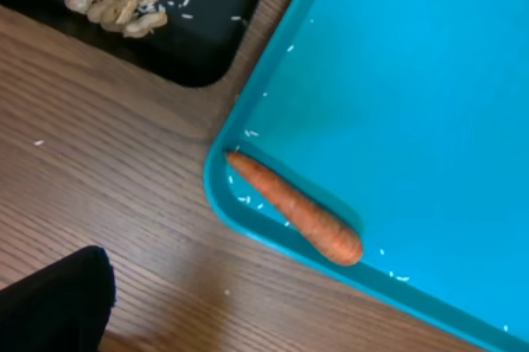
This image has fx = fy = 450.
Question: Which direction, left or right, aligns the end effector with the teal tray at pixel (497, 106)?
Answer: right

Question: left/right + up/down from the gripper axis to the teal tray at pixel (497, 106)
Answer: 12.9 centimeters right, 7.7 centimeters down

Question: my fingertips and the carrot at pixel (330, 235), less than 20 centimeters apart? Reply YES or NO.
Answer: NO

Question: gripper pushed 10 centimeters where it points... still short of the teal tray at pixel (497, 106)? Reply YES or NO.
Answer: YES

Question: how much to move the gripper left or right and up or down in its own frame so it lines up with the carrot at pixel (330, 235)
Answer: 0.1 centimeters right, 15.4 centimeters down

